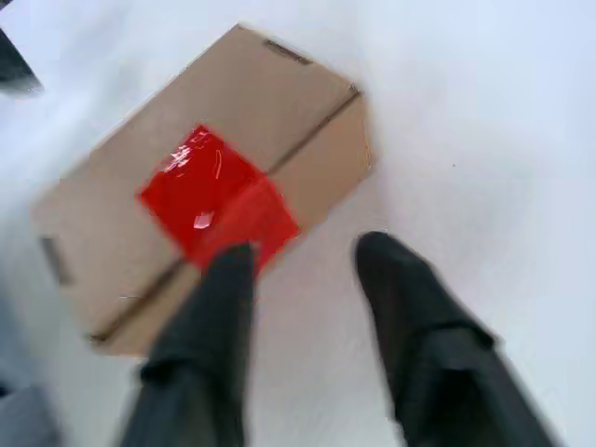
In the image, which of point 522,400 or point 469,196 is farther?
point 469,196

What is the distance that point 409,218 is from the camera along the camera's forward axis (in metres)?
0.18

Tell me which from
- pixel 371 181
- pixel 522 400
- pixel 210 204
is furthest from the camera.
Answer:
pixel 371 181

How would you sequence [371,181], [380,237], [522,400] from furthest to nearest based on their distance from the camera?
[371,181] > [380,237] > [522,400]

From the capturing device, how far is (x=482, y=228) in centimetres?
17.0

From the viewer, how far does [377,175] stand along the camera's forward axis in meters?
0.20

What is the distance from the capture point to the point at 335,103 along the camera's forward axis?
14.6 centimetres

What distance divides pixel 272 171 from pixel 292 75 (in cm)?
4.7

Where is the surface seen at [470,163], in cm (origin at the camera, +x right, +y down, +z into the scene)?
(9.1, -3.0, 18.5)

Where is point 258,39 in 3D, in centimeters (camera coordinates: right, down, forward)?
(-1.7, -9.3, 18.5)

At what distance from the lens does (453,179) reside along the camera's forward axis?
18.4 cm

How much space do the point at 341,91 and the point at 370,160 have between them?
54mm

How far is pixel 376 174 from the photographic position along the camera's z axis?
19.8 cm

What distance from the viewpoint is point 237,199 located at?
13.3cm

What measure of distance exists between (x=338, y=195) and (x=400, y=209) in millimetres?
32

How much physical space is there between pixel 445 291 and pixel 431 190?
5.00 inches

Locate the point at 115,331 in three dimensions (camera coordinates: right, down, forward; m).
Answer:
(-0.065, 0.040, 0.135)

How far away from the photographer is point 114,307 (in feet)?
0.45

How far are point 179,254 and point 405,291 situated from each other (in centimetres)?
9.6

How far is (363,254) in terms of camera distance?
93mm

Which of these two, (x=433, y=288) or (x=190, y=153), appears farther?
(x=190, y=153)

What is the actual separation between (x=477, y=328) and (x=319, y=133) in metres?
0.10
